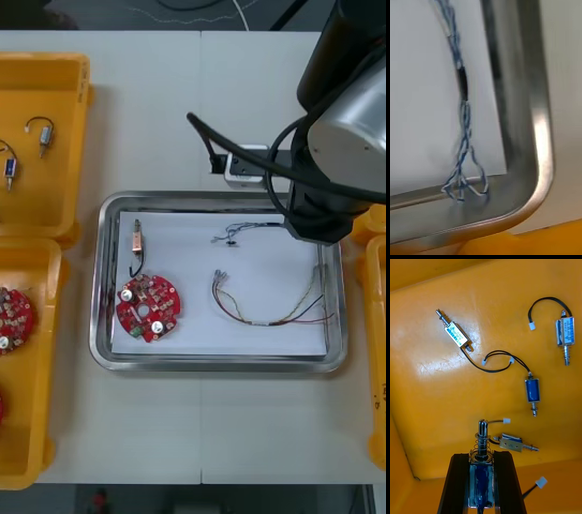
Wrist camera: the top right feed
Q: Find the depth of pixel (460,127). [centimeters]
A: I'd estimate 23.0 centimeters.
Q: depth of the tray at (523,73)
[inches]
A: I'd say 7.7 inches.
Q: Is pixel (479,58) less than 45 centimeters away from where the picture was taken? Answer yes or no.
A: yes
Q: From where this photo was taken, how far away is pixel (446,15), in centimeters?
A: Roughly 20.0 centimeters.
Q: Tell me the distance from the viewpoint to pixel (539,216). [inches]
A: About 10.8 inches from the camera.
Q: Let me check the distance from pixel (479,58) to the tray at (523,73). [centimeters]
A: Roughly 3.2 centimeters in a straight line.
